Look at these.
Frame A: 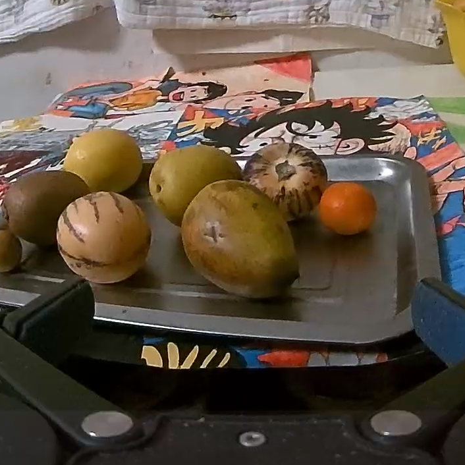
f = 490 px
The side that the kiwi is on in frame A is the left.
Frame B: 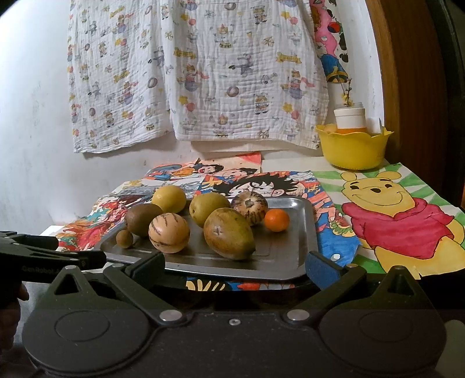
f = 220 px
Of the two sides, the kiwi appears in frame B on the left.
